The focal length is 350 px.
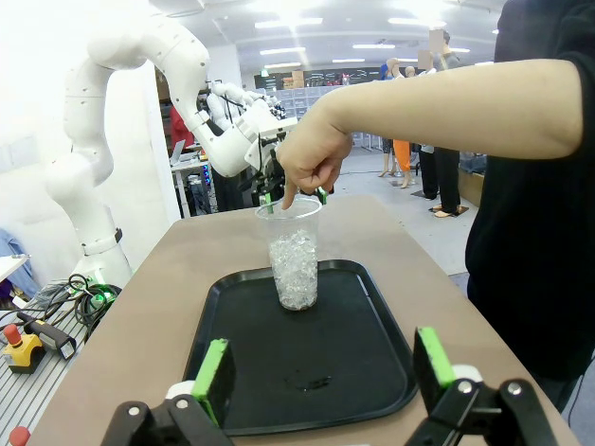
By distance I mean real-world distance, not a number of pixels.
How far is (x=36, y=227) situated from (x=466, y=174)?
13.085ft

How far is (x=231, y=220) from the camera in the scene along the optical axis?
0.918 m

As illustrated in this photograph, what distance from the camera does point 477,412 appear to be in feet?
0.266

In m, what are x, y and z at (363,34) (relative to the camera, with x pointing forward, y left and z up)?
(5.207, -1.125, 3.200)

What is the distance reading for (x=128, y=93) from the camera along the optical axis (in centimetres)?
164.0

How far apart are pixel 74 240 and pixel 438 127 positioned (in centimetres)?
227.5

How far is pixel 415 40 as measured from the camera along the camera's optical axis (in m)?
5.293

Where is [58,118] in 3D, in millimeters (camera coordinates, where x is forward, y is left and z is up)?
(1653, 1422, 636)

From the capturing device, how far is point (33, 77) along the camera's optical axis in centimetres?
153.1

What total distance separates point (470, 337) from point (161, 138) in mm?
1928

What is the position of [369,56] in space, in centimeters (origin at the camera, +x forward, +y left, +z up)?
(545.9, -126.6, 290.2)

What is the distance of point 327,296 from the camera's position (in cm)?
49.6

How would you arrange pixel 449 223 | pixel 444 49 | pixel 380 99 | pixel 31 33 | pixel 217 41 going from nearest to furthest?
pixel 380 99 → pixel 31 33 → pixel 444 49 → pixel 449 223 → pixel 217 41

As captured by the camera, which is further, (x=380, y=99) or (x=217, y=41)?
(x=217, y=41)

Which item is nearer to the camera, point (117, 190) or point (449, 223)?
point (117, 190)

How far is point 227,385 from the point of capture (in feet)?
0.409

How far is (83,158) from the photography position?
716 mm

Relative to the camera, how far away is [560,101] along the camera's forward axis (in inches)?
8.82

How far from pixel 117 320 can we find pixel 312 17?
5.210 meters

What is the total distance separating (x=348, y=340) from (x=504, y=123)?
0.294m

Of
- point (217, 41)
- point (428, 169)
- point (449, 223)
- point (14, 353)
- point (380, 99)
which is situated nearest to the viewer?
point (380, 99)

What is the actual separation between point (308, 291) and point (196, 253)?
0.356 metres

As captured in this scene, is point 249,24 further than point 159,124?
Yes
